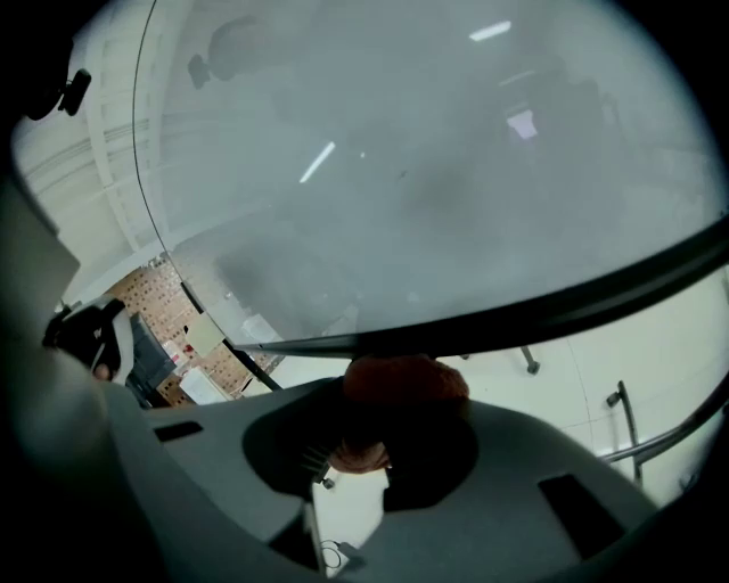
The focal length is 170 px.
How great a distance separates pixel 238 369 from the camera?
2.091 meters

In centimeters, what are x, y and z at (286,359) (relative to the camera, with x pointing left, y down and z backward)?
(110.0, 101.5, -228.9)

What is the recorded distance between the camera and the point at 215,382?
5.941 feet

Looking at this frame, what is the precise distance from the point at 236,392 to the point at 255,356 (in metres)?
0.617

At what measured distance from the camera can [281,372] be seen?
2.183m

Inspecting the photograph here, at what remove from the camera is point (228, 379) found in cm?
194.7

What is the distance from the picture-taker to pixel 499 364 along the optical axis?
2.294 feet

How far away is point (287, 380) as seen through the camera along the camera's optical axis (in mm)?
1992

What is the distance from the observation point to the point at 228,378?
1950mm

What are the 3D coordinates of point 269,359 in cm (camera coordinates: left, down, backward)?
(147.1, 110.6, -243.0)

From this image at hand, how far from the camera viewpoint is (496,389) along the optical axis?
0.616 metres
